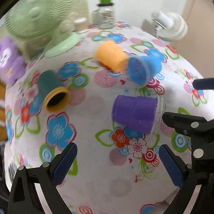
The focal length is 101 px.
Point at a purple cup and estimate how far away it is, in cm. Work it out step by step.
Location: (135, 114)
Edge pixels: (112, 108), (155, 117)
Size in pixels = √((155 - 112)² + (117 - 108)²) = 44 px
Actual size ≈ 7.3 cm
Depth = focal length × actual size / size in pixels = 101 × 7.3 / 44 = 16.8 cm
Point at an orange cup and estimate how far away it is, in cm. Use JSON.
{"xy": [111, 56], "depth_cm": 21.1}
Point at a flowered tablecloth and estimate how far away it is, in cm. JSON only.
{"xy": [90, 164], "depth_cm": 18.4}
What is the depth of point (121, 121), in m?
0.18
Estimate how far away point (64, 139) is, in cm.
19.8
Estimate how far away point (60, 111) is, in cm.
21.8
